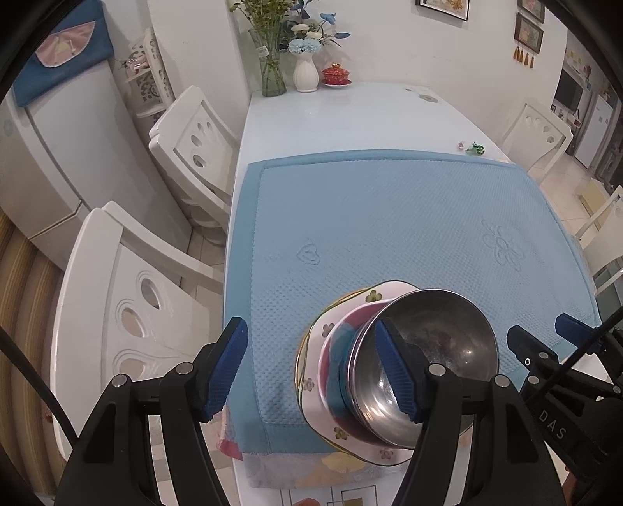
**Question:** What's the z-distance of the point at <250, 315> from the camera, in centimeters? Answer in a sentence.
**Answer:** From where the picture was taken, the point at <250, 315> is about 28.8 cm away.

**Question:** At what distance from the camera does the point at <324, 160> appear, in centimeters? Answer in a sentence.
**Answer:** The point at <324, 160> lies at roughly 44.6 cm from the camera.

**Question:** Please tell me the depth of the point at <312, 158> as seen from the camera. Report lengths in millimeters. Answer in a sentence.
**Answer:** Measured from the camera, the point at <312, 158> is 450 mm away.

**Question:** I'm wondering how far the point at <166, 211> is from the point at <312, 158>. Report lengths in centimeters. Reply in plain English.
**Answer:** Straight-line distance, the point at <312, 158> to the point at <166, 211>: 96.3 cm.

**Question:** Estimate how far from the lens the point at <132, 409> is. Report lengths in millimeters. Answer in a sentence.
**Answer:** From the lens, the point at <132, 409> is about 52 mm away.

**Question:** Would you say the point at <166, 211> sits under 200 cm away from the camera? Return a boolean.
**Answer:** True

